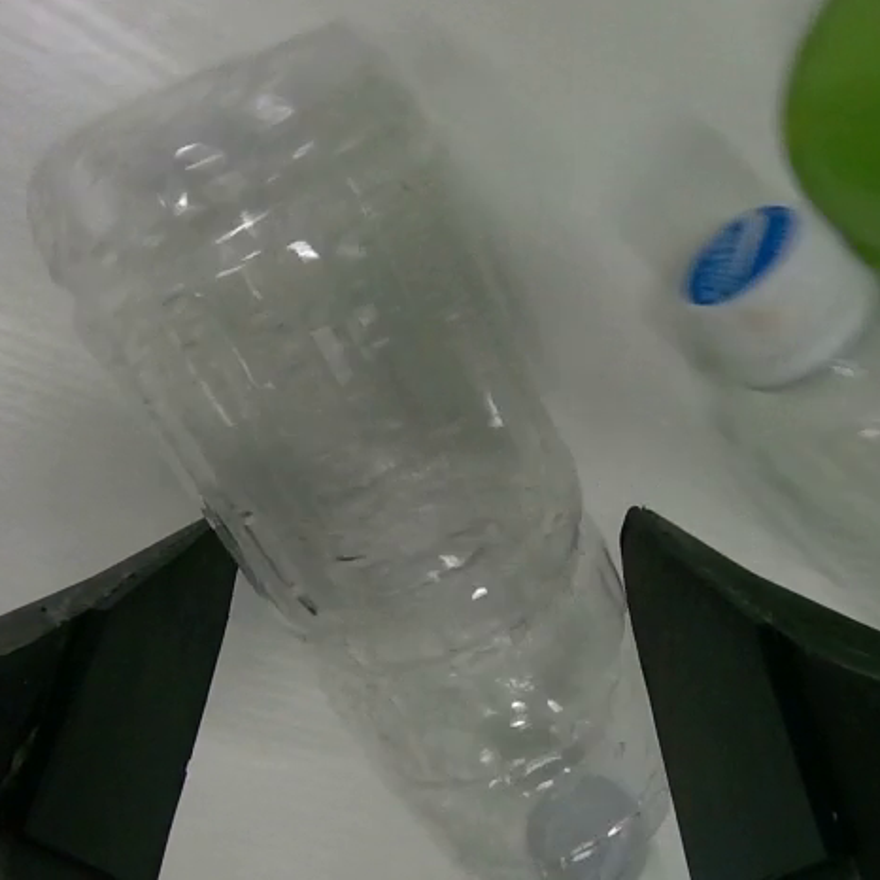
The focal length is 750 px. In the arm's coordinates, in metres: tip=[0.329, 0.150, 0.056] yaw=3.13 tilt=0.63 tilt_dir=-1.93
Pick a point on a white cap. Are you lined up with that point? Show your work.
White cap: pixel (771, 295)
Spot straight below the gripper: (405, 487)
Error right in the image ~ 0.062 m
Error up in the image ~ 0.045 m
Image right, in the arm's axes = (cos(yaw), sin(yaw)) = (cos(3.13), sin(3.13)) = (-1.000, 0.012)
Image up, in the arm's axes = (-sin(yaw), cos(yaw)) = (-0.012, -1.000)
Move = error right * image right + error up * image up = 0.062 * (-1.000, 0.012) + 0.045 * (-0.012, -1.000) = (-0.063, -0.044) m
Target = tip + move = (0.329, 0.150) + (-0.063, -0.044) = (0.266, 0.106) m
Distance to move = sqrt((-0.063)**2 + (-0.044)**2) = 0.077 m
Lined up (within 0.02 m)? 0.077 >= 0.02, so no
